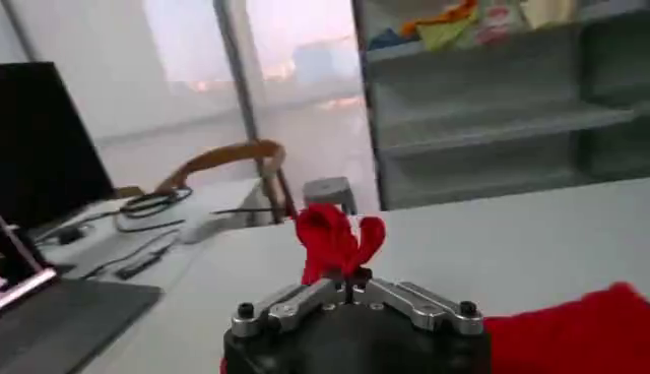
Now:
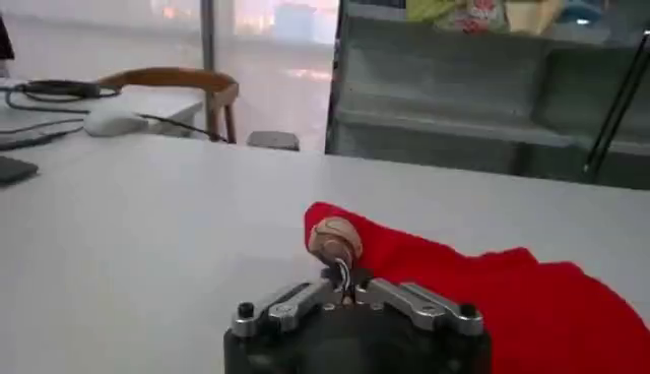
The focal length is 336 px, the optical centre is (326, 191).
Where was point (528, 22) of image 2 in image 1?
[550, 14]
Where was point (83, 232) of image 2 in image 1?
[214, 345]
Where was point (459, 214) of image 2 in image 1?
[533, 250]
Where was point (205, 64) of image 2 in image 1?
[248, 133]
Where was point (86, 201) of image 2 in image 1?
[206, 314]
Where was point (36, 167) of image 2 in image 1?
[159, 288]
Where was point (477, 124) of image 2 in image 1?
[525, 124]
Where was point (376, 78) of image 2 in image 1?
[409, 106]
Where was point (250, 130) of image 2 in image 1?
[302, 182]
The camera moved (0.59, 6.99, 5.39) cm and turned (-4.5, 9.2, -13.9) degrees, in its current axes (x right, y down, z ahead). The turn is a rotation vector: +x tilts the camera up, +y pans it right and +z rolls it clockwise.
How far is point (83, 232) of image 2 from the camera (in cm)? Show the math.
Same point in image 1: (214, 345)
Lens distortion: small
With the camera's turn undone = (214, 345) rotated by (4.5, -9.2, 13.9) degrees = (122, 286)
Parallax in y = 286 - 232 = 54 px
Pixels from centre = 286 - 191 = 95 px
Depth = (focal length * move down - pixels from centre * move ahead) / parallax = (336 * 6.99 - 95 * 5.39) / 54 = (2348.64 - 512.05) / 54 = 1836.59 / 54 = 34.0 cm
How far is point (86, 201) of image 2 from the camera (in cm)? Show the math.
Same point in image 1: (206, 314)
Lens distortion: small
With the camera's turn undone = (206, 314) rotated by (4.5, -9.2, 13.9) degrees = (120, 253)
Parallax in y = 253 - 201 = 52 px
Pixels from centre = 253 - 191 = 62 px
Depth = (focal length * move down - pixels from centre * move ahead) / parallax = (336 * 6.99 - 62 * 5.39) / 52 = (2348.64 - 334.18) / 52 = 2014.46 / 52 = 38.7 cm
